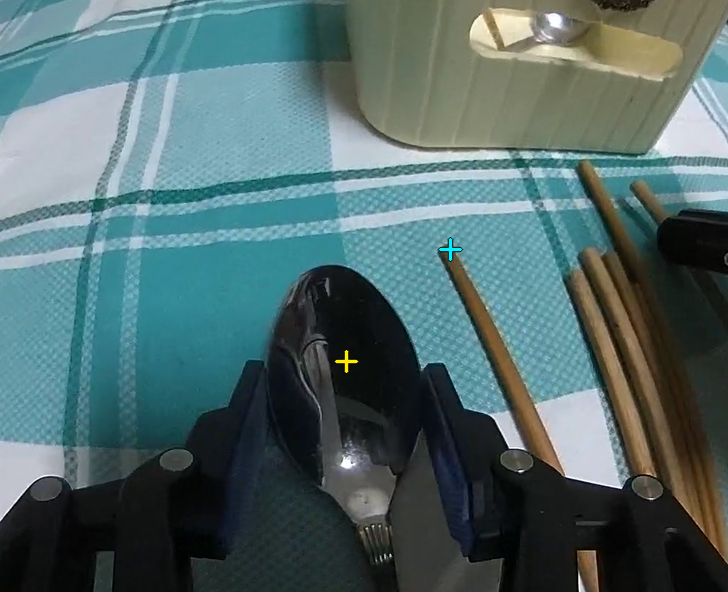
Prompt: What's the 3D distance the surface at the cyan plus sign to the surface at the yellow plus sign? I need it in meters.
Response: 0.063 meters.

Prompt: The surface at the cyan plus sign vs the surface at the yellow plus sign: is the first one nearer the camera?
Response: No.

